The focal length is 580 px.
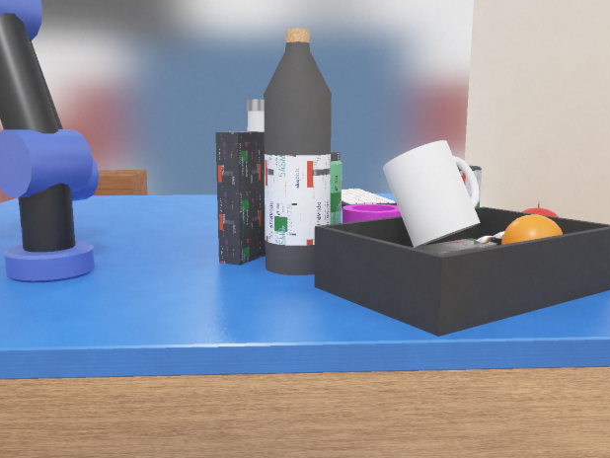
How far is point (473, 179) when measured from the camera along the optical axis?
740mm

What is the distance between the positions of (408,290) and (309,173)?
0.233 metres

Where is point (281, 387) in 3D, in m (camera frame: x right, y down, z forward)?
(-0.084, 0.573, 2.091)

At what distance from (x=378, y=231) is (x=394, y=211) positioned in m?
0.264

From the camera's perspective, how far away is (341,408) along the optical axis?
1.942 meters

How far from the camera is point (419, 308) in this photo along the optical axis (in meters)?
0.558

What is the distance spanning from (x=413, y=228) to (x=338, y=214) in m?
0.318

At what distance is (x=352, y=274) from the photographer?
0.639m

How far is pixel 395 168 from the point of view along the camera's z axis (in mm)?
689

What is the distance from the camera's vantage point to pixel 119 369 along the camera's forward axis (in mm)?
513

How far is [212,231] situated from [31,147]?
1.411 feet

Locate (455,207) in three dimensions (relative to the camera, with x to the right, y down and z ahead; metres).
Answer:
(0.170, -0.024, 0.667)

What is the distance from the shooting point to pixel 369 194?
4.911 ft

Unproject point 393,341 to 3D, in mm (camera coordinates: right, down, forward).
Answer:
(80, 102, 530)

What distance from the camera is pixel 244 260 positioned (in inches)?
32.24

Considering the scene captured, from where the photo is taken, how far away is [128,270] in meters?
0.777
